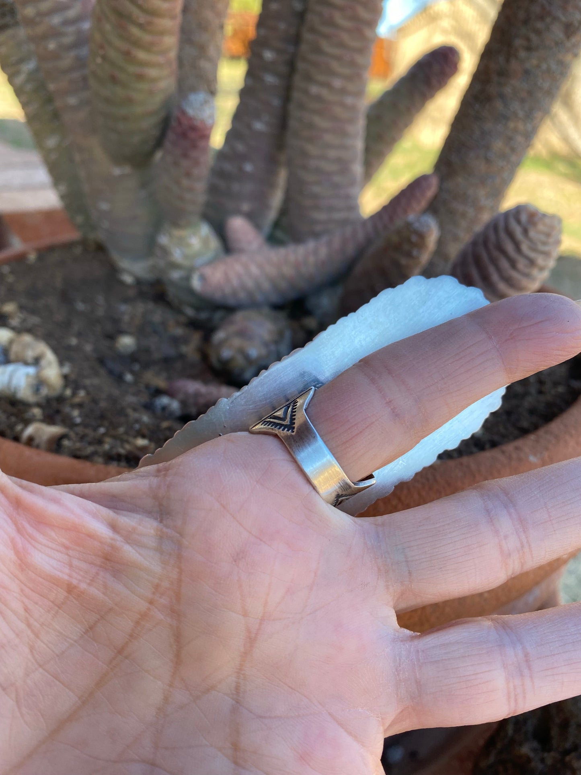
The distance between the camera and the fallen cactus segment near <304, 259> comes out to 32 centimetres.
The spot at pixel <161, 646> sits 20 centimetres from the camera.
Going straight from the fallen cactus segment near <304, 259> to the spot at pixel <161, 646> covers 16 centimetres.
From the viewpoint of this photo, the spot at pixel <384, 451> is 21 centimetres away.
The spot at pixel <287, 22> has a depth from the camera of 32 centimetres.
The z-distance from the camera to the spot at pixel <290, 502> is 20 centimetres.
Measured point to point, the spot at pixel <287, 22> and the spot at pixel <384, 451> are 19 centimetres apart.
